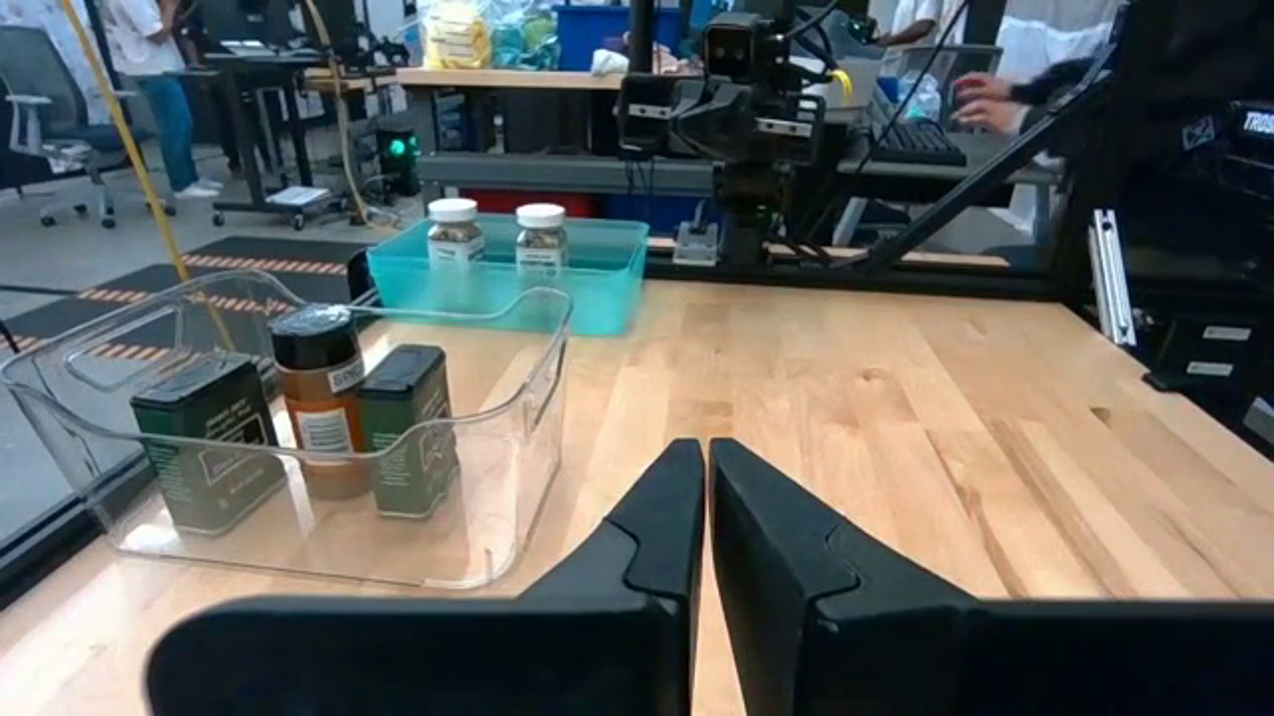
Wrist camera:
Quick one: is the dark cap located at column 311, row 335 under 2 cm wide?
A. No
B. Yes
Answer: A
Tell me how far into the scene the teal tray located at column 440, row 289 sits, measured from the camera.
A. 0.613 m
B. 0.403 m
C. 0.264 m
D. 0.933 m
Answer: A
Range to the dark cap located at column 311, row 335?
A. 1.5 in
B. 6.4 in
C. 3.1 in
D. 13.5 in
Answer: D
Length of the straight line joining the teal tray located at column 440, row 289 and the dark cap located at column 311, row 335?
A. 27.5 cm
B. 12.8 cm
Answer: A
